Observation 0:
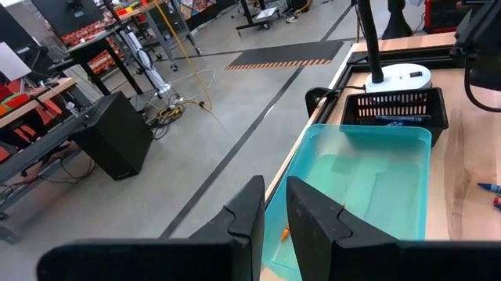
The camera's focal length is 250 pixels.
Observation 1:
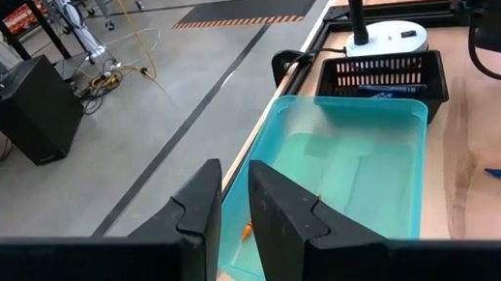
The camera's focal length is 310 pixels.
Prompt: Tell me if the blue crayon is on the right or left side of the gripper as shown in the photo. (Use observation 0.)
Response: right

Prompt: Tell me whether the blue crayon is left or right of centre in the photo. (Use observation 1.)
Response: right

